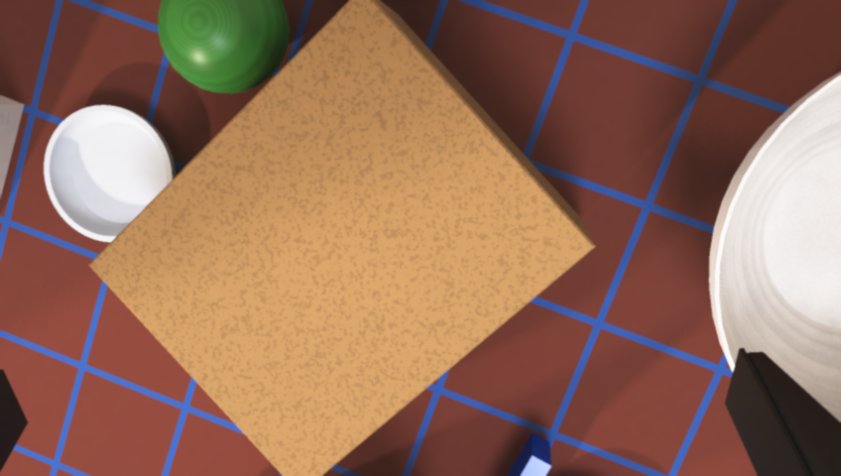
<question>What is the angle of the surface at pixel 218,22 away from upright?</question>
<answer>72 deg</answer>
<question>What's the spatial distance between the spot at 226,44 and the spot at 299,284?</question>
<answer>9.7 cm</answer>
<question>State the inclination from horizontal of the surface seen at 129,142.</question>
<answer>0 deg</answer>
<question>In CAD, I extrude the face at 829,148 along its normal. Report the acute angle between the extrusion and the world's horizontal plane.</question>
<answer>41 deg</answer>
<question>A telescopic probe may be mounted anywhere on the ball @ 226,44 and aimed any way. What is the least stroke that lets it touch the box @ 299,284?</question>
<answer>1.4 cm</answer>
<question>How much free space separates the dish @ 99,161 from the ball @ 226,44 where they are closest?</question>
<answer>3.3 cm</answer>
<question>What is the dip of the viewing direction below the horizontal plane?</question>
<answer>78 deg</answer>
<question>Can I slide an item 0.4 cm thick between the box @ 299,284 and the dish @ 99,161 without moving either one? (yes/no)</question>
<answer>yes</answer>
